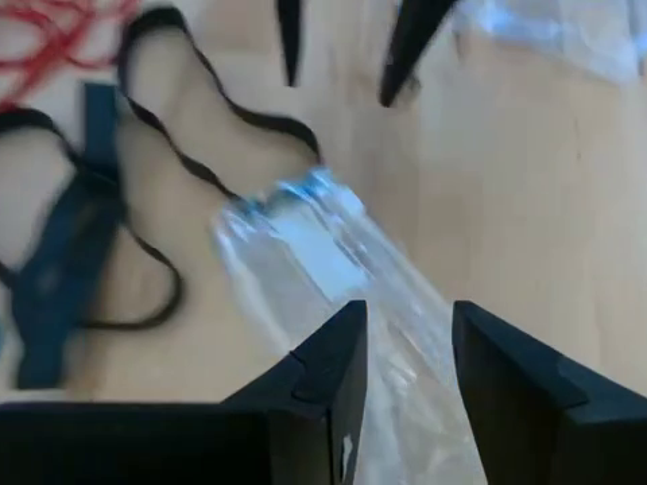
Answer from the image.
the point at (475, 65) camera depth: 26.0 cm
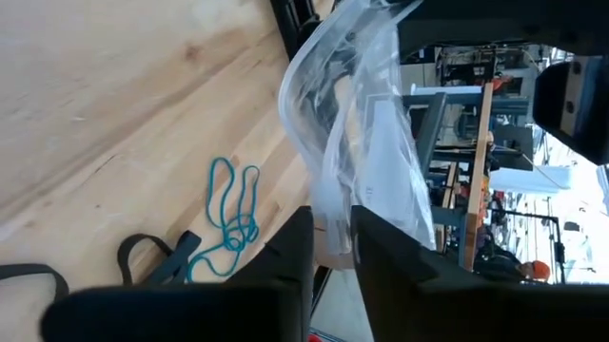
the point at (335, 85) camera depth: 12.7 cm
